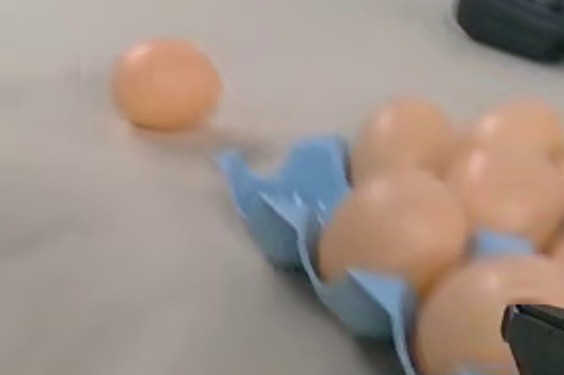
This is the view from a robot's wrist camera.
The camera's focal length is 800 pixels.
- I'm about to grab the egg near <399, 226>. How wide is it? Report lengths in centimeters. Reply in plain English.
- The true width of the egg near <399, 226> is 4.0 centimeters.
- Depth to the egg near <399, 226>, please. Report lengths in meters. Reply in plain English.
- The camera is separated from the egg near <399, 226> by 0.233 meters.
